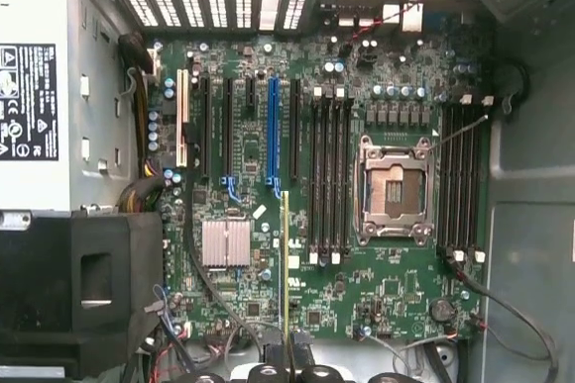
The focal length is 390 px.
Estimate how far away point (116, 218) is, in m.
0.243
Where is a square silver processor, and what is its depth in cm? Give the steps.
Location: (225, 239)
Edges: (202, 243), (249, 243)
Apparent size = 249 − 202 = 47 px
True size ≈ 4.3 cm
Distance = focal length × true size ÷ apparent size = 390 × 4.3 ÷ 47 = 35.7 cm
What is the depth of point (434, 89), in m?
0.364
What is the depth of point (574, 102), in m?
0.283
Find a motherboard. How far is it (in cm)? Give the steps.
Location: (327, 123)
Edges: (173, 180), (486, 176)
Apparent size = √((486 − 173)² + (180 − 176)²) = 313 px
True size ≈ 29.7 cm
Distance = focal length × true size ÷ apparent size = 390 × 29.7 ÷ 313 = 37.0 cm
